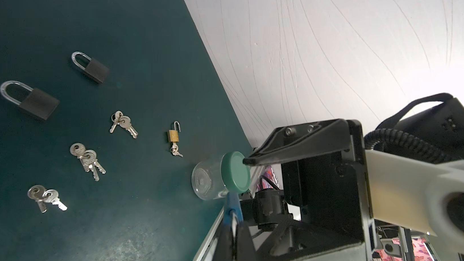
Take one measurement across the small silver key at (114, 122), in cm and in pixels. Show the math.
Physical size ≈ 3.8 cm
Edges: (111, 132), (119, 110)
Size in pixels = sqrt((119 - 111)^2 + (132 - 110)^2) = 23 px
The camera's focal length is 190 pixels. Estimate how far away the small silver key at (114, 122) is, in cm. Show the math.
Depth = focal length * physical size / size in pixels = 190 * 3.8 / 23 = 31.4 cm
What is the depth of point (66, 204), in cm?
24.0
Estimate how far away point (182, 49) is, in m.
0.553
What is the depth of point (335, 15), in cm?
55.6
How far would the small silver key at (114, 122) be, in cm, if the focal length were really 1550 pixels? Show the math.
Depth = focal length * physical size / size in pixels = 1550 * 3.8 / 23 = 256.1 cm
